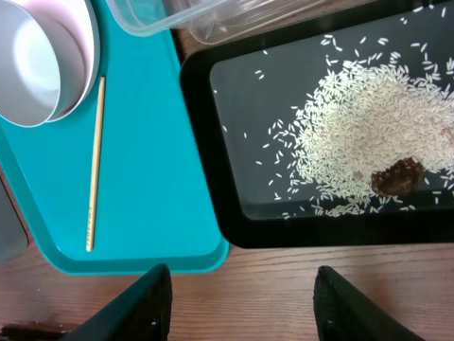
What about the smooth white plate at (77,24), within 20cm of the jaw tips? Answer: No.
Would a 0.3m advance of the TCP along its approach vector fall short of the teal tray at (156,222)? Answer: No.
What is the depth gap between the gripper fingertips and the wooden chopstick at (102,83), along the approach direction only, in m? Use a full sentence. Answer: Projected onto the approach axis, the distance from the fingertips to the wooden chopstick at (102,83) comes to 0.263m.
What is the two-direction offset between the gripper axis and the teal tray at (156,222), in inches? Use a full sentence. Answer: The alignment correction needed for the teal tray at (156,222) in the tool frame is 4.1in left and 5.6in down.
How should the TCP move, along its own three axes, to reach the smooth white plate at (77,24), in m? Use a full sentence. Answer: The TCP reaches the smooth white plate at (77,24) after a tool-frame translation of 0.168m left, 0.077m up and 0.267m forward.
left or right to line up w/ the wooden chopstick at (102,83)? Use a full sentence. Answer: For alignment with the wooden chopstick at (102,83), the direction of travel is left.
